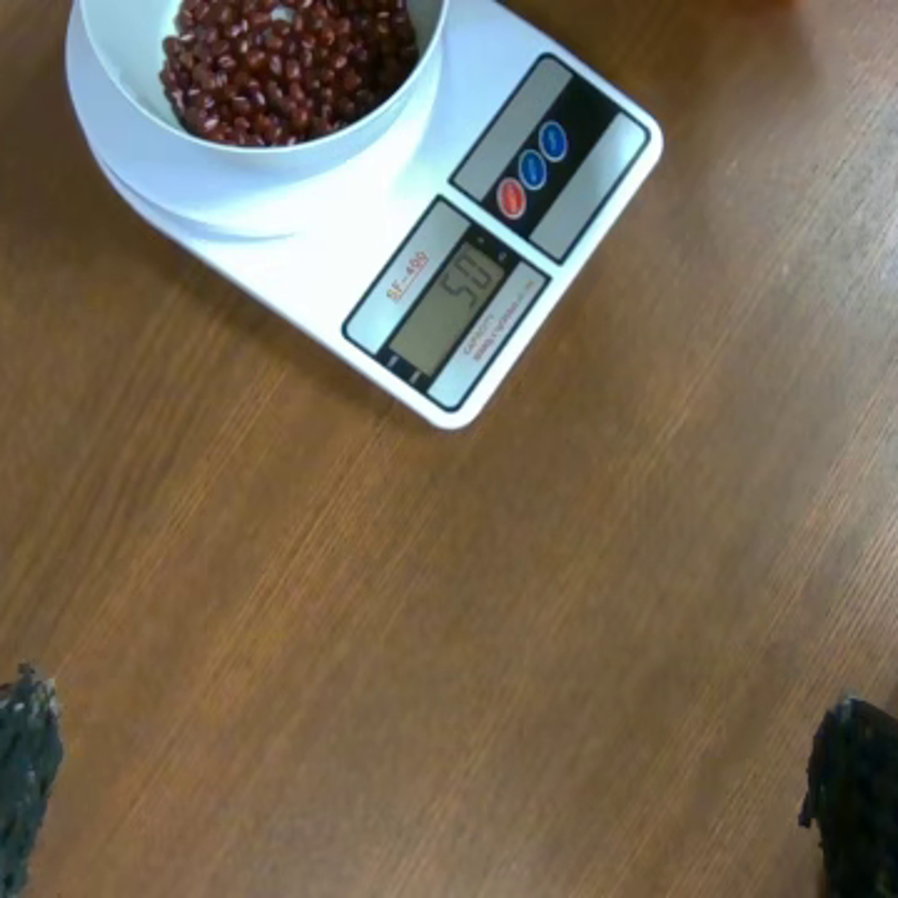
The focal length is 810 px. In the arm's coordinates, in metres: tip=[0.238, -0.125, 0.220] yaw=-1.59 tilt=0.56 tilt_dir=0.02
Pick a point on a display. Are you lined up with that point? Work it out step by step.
Display: at (465, 285)
Going straight down, the gripper lands at: (459, 597)
Gap right in the image ≈ 0.002 m
Gap up in the image ≈ 0.122 m
Image right, in the arm's axes = (cos(yaw), sin(yaw)) = (cos(-1.59), sin(-1.59)) = (-0.019, -1.000)
Image up, in the arm's axes = (-sin(yaw), cos(yaw)) = (1.000, -0.019)
Move = gap right × image right + gap up × image up = 0.002 × (-0.019, -1.000) + 0.122 × (1.000, -0.019) = (0.122, -0.004) m
New position = tip + move = (0.238, -0.125) + (0.122, -0.004) = (0.360, -0.129) m
Length of the move = √(0.122² + (-0.004)²) = 0.122 m
Lined up (within 0.02 m)? 0.122 ≥ 0.02, so no
